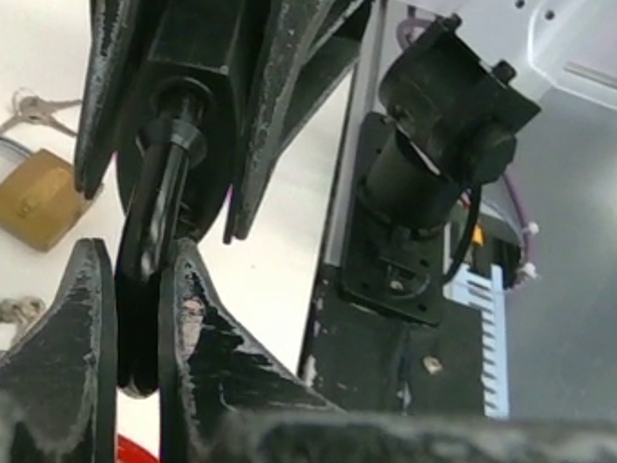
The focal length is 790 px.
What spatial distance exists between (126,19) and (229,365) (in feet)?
0.331

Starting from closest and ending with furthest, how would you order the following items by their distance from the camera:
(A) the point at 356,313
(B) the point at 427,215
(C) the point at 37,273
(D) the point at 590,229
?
(C) the point at 37,273
(A) the point at 356,313
(B) the point at 427,215
(D) the point at 590,229

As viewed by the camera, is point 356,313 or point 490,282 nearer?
point 356,313

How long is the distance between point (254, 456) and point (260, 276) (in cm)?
48.4

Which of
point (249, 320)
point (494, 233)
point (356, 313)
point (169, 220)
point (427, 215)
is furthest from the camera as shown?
point (494, 233)

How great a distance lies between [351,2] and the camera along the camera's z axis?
0.642 feet

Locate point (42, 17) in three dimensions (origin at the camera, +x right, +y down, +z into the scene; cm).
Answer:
(-21.6, -17.4, 60.3)

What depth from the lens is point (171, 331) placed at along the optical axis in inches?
3.87

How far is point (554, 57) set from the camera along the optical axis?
0.480 m

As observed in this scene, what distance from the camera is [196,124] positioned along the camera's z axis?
0.152m

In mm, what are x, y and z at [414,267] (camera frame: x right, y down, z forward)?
(68, 23, 557)

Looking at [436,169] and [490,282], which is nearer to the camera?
[436,169]

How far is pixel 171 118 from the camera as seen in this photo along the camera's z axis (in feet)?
0.484

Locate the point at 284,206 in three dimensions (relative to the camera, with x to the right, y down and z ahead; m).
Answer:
(-0.019, -0.019, 0.568)

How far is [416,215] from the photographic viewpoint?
565 mm

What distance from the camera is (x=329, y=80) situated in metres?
0.210

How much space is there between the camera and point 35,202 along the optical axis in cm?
46.6

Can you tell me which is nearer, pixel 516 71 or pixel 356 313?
pixel 516 71

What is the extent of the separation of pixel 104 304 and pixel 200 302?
0.044 feet

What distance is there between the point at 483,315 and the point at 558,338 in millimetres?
54

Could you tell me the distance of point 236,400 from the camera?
7.7 centimetres

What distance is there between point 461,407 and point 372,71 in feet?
1.061

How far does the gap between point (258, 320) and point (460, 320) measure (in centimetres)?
14.1
